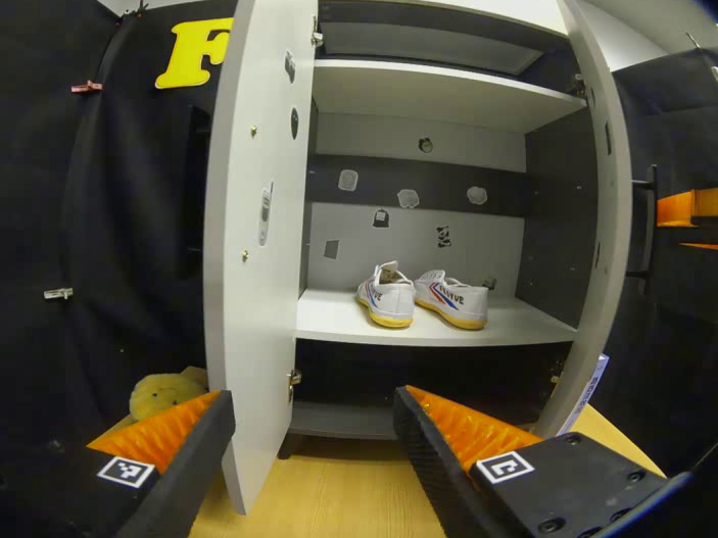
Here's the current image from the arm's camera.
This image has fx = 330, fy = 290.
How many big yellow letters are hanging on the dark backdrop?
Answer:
One
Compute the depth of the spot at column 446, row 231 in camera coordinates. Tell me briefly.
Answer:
It's roughly 71.7 cm from the lens.
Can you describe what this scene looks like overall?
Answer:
A white and grey cabinet stands open against black fabric, with a pair of white sneakers on one of its shelves. Two dark gripper fingers with orange pads and square black-and-white markers reach in from the bottom. A yellow letter F hangs at the upper left, and a fuzzy yellow toy sits at the lower left.
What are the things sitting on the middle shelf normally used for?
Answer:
They are shoes, worn on the feet for walking or sports.
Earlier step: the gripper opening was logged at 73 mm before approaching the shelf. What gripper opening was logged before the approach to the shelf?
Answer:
73 mm
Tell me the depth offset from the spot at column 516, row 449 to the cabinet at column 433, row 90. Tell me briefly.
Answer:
Around 41.4 cm, I think.
